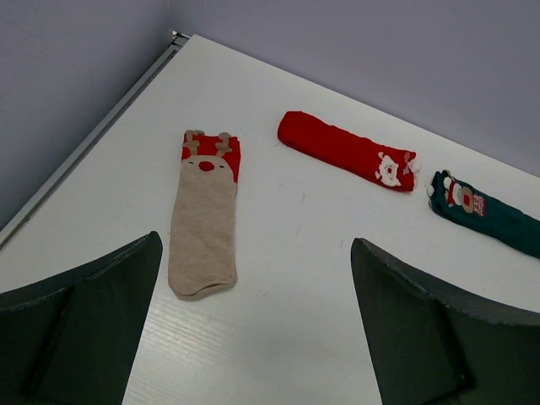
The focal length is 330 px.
Identify whichever of point (429,367) and the small bear motif located at (467,200) lies farther from the camera.
=> small bear motif located at (467,200)
From where this photo was taken, how far away is point (461,351) (cm)? Just the number.
=> 6.5
In this picture, how far from the camera is point (207,184) (cm)? Just the number.
=> 44.4
Say how much deeper point (520,138) sits than point (199,299). (Unit: cm) Just the number.
=> 21.7
Estimate the distance from the camera to point (250,381). (Unit: cm) Just the number.
=> 35.0
Camera-to-point (83,300) range (cm)? Just the number.
=> 8.7
